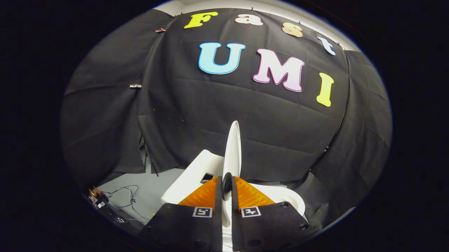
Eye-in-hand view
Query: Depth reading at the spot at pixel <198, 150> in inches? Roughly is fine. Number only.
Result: 41
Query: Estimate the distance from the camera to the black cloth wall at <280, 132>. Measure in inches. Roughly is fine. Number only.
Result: 33
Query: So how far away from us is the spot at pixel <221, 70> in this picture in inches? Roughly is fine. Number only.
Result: 28
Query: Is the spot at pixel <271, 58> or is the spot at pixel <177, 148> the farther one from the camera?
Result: spot at pixel <177, 148>
